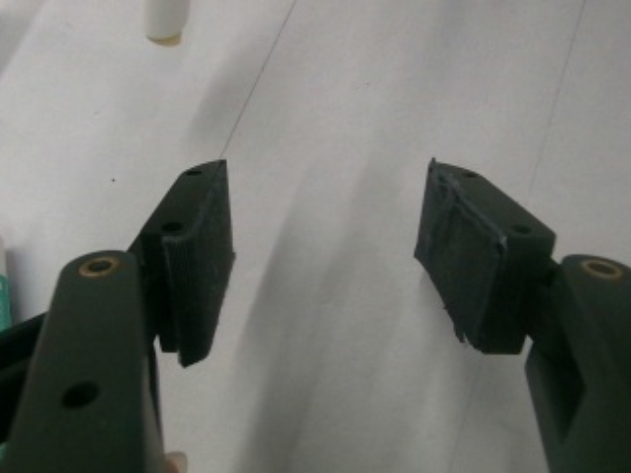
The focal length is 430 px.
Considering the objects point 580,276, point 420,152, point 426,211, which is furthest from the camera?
point 420,152

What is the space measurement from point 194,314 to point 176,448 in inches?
2.25

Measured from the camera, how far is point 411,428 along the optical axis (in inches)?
4.25

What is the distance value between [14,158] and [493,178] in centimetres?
16.3

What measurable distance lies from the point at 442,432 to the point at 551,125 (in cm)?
9.1

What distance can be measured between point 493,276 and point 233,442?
0.079 metres

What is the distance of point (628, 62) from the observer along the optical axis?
0.129 m

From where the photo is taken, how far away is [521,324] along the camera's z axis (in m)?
0.083

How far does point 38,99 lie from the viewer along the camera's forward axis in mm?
157

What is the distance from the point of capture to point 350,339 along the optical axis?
0.116 metres

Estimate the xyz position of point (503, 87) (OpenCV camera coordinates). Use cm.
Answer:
(5.7, -4.5, 13.2)

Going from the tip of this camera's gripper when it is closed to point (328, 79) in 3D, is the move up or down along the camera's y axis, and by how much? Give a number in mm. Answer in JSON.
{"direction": "up", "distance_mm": 47}

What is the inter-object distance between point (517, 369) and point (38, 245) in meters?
0.149

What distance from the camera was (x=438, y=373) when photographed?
0.364 ft

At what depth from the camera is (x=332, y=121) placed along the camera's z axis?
0.449 ft

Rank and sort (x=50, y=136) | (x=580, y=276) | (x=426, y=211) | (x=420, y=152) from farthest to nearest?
(x=50, y=136) > (x=420, y=152) > (x=426, y=211) > (x=580, y=276)

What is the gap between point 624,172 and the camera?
120 millimetres

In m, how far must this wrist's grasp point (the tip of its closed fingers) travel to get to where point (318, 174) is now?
0.028

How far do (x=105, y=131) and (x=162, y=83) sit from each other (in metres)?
0.026

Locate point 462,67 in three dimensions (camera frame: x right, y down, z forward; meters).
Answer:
(0.046, -0.053, 0.136)

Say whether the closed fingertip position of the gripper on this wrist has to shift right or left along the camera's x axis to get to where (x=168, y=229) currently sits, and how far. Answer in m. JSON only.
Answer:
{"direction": "left", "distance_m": 0.027}

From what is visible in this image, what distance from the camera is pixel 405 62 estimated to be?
139 millimetres

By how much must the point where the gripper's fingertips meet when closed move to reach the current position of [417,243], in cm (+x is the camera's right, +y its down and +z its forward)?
(2.8, 0.7, 1.2)

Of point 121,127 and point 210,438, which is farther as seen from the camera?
point 121,127

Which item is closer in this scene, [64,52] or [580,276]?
[580,276]

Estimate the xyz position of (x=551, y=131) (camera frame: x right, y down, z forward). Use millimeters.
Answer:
(68, -31, 126)

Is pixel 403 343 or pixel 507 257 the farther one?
pixel 403 343
